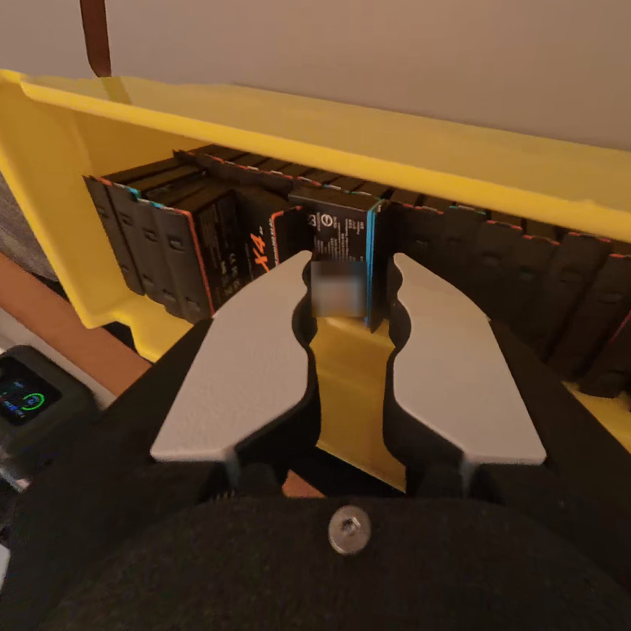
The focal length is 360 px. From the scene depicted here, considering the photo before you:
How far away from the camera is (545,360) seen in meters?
0.13

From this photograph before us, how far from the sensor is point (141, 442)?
2.75 inches

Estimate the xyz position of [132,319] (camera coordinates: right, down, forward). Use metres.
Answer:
(-0.083, 0.000, 0.179)

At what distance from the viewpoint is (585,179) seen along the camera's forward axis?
0.06 meters

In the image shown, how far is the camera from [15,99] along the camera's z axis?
0.403ft

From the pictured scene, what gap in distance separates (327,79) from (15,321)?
280 millimetres

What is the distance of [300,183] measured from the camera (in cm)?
14.3

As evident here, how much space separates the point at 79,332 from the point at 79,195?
172 millimetres

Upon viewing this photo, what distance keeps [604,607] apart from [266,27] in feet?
0.68

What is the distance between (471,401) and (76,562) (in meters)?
0.07

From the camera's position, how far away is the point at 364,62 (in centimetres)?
14.1

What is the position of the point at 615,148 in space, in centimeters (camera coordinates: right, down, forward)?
(11.0, -6.1, 11.2)

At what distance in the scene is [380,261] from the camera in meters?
0.14

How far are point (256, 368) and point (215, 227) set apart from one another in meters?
0.09

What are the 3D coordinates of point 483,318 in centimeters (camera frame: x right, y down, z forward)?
(4.5, 0.0, 9.0)

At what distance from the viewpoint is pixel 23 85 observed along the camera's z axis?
9.9cm

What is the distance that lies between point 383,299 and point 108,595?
4.89 inches

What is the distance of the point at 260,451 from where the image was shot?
6.9cm
